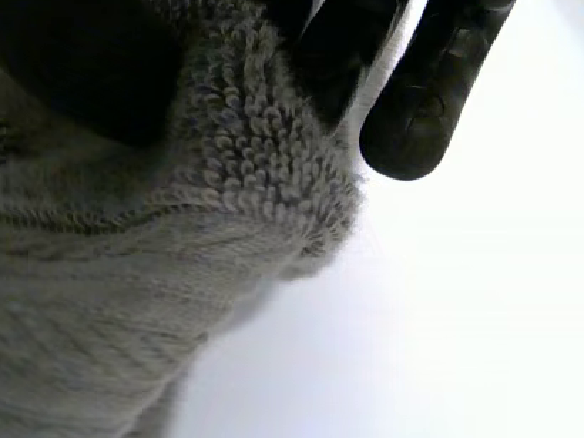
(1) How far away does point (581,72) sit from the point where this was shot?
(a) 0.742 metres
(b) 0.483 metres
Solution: (b)
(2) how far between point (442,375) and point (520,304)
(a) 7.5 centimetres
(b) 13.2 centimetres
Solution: (a)
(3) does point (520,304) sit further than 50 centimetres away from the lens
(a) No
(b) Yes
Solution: (a)
